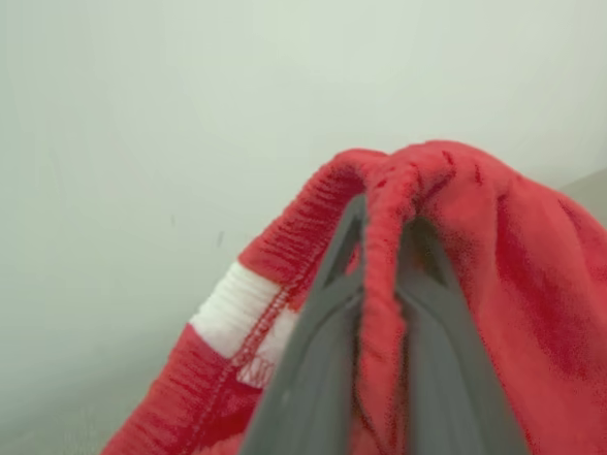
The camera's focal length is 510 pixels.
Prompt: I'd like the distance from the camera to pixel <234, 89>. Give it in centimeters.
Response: Close to 42.7 cm.

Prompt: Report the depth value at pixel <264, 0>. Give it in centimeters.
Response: Maybe 40.0 cm.

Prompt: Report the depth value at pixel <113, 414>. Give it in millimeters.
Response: Around 301 mm.

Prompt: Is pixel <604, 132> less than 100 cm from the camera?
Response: yes

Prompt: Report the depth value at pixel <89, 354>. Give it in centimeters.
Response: It's 44.8 cm away.

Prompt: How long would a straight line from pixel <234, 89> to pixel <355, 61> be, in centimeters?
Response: About 11.9 cm.

